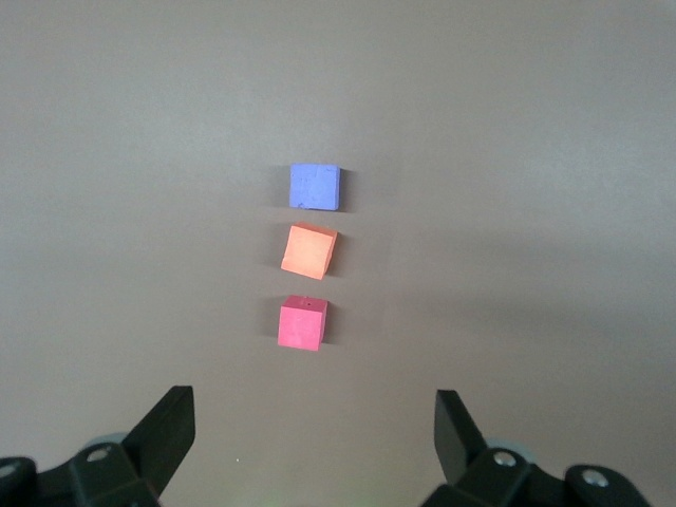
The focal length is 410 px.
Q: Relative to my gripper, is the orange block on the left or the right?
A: left
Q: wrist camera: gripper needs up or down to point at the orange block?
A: up
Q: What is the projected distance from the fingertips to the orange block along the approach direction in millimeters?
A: 404 mm
